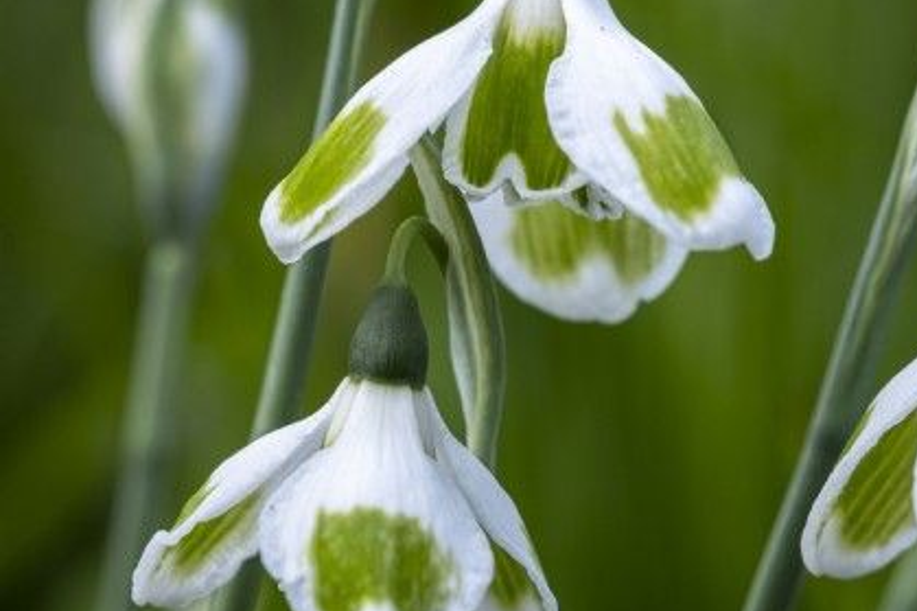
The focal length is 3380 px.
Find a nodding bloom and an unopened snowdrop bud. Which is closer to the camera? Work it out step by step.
Nodding bloom: at (532, 106), depth ≈ 21.6 cm
Unopened snowdrop bud: at (171, 66), depth ≈ 29.6 cm
Comparison: 21.6 < 29.6
Closer: nodding bloom
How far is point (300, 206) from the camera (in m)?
0.209
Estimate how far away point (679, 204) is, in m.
0.205
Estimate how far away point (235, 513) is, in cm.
22.0
